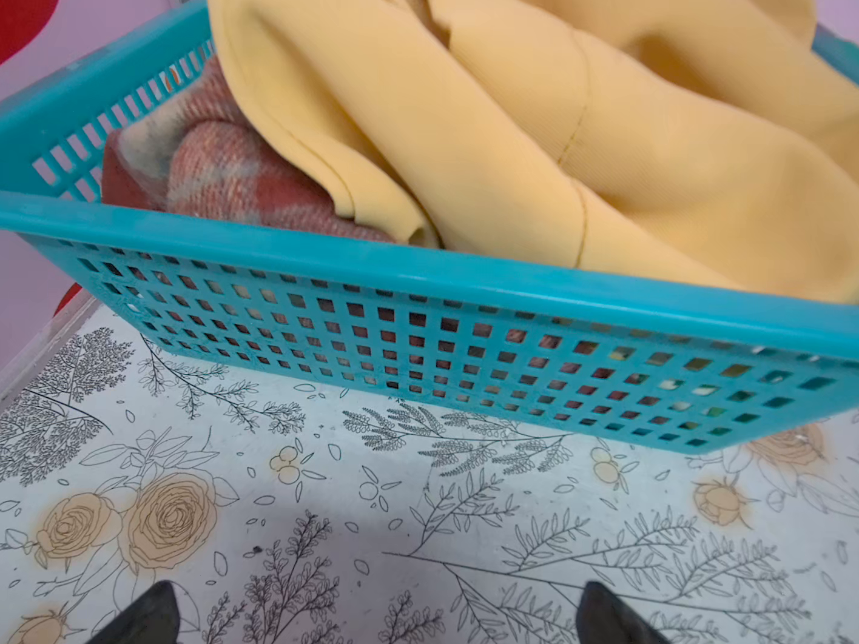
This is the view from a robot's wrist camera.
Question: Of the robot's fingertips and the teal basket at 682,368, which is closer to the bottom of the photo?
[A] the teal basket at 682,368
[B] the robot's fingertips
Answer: [B]

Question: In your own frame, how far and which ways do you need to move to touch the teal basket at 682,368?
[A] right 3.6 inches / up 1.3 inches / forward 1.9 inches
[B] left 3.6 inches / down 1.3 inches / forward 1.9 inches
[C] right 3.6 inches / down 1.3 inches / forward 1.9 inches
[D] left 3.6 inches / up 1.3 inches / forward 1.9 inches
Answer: [A]

